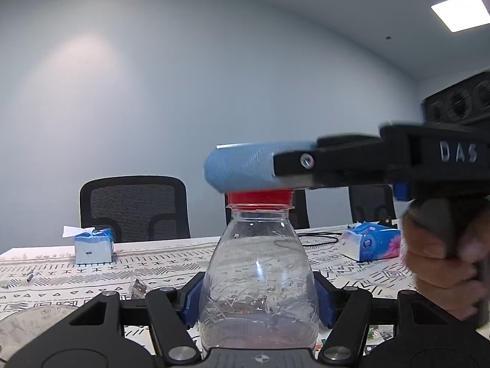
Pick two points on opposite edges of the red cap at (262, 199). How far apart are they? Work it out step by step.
Physical size ≈ 2.8 cm
Edge pixels: (227, 202), (292, 198)
Apparent size = √((292 − 227)² + (202 − 198)²) = 65 px
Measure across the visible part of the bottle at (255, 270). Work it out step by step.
Physical size ≈ 4.6 cm
Edge pixels: (205, 273), (310, 268)
Apparent size = √((310 − 205)² + (273 − 268)²) = 105 px
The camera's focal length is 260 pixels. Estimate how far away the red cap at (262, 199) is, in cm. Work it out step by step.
Depth = focal length × physical size ÷ apparent size = 260 × 2.8 ÷ 65 = 11.2 cm
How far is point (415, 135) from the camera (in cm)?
7.9
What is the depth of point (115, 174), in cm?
142.9
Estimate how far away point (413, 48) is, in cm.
223.1
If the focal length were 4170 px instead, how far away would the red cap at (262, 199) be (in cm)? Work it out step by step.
Depth = focal length × physical size ÷ apparent size = 4170 × 2.8 ÷ 65 = 179.6 cm
